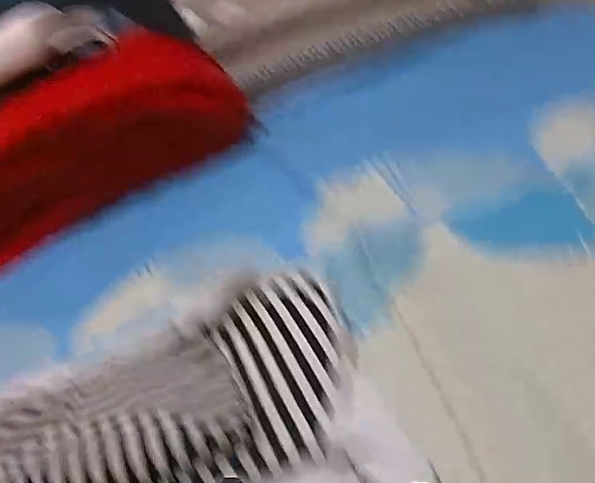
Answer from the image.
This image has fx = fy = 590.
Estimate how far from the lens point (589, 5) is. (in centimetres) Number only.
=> 112.6
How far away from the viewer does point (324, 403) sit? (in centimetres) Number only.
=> 44.3
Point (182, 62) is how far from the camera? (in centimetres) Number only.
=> 100.1
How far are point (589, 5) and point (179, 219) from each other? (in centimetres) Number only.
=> 96.9
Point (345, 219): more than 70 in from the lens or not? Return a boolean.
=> false
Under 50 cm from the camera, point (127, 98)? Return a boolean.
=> false
